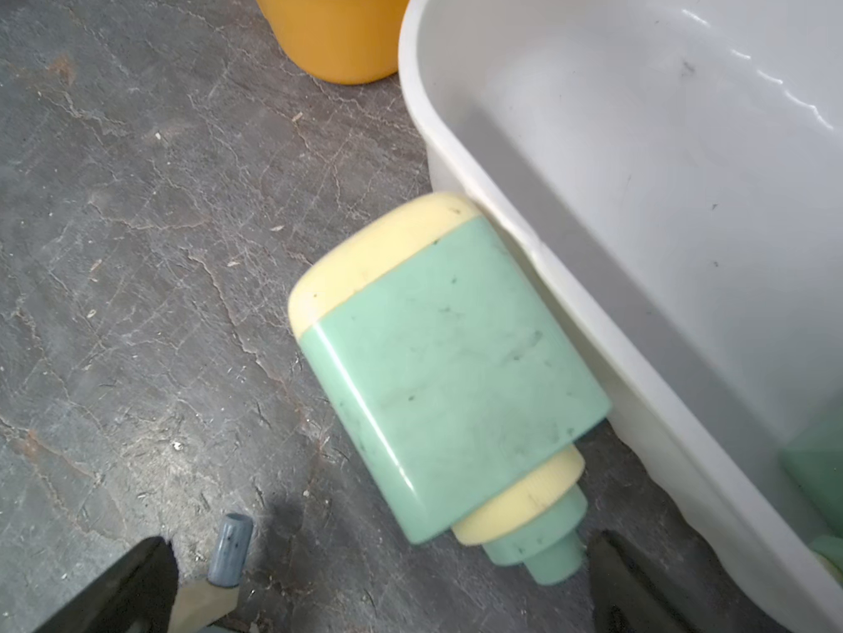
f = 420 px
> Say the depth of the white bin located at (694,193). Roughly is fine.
17 centimetres
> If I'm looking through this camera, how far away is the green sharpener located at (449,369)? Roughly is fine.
9 centimetres
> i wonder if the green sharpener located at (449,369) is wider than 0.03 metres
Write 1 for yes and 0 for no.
1
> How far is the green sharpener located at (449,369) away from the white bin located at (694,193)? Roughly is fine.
15 centimetres
